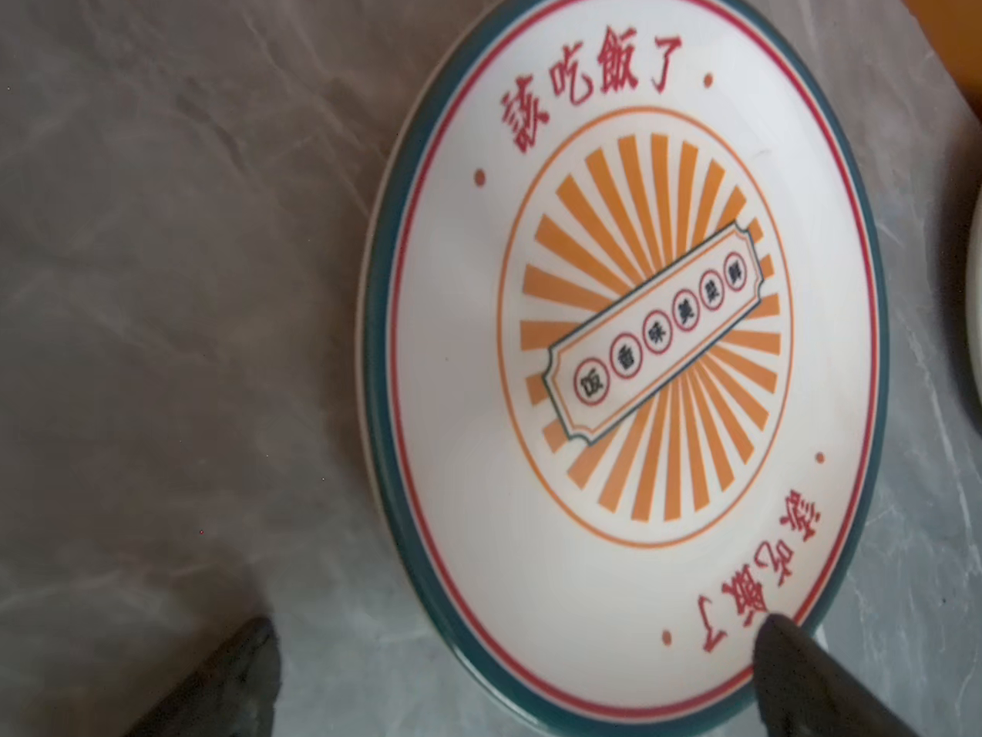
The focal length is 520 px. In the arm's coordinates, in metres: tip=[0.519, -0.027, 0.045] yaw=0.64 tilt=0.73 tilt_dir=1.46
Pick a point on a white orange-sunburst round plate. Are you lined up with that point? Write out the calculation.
White orange-sunburst round plate: pixel (623, 338)
Going straight down, the gripper lands at: (490, 618)
Gap right in the image ≈ 0.045 m
Gap up in the image ≈ 0.055 m
Image right, in the arm's axes = (cos(yaw), sin(yaw)) = (cos(0.64), sin(0.64)) = (0.802, 0.597)
Image up, in the arm's axes = (-sin(yaw), cos(yaw)) = (-0.597, 0.802)
Move = gap right · image right + gap up · image up = 0.045 · (0.802, 0.597) + 0.055 · (-0.597, 0.802) = (0.003, 0.071) m
New position = tip + move = (0.519, -0.027) + (0.003, 0.071) = (0.522, 0.044) m
Length of the move = √(0.003² + 0.071²) = 0.071 m
Lined up (within 0.02 m)? 0.071 ≥ 0.02, so no
